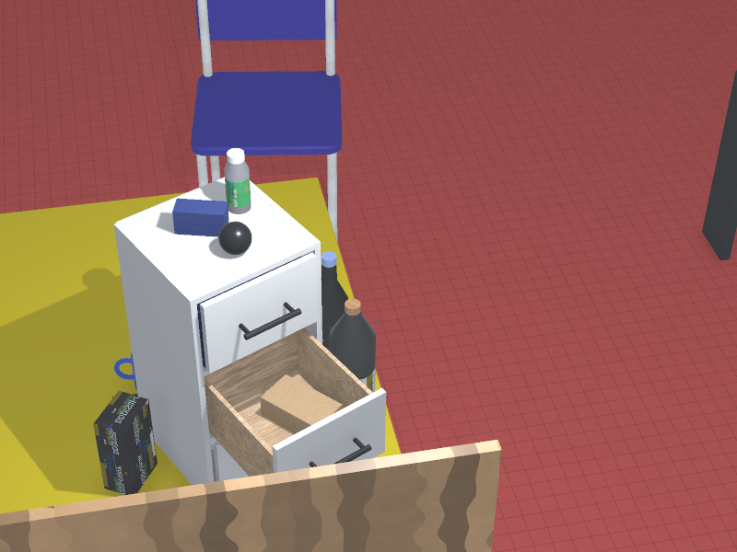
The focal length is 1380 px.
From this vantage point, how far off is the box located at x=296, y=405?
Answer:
About 2.46 m.
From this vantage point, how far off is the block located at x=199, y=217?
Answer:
About 2.35 m.
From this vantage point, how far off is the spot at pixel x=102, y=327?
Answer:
About 2.95 m.
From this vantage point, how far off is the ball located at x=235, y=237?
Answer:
About 2.30 m.
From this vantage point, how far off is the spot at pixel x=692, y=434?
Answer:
About 3.75 m.
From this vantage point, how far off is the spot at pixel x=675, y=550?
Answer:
About 3.45 m.
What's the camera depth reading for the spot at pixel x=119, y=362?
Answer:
About 2.78 m.
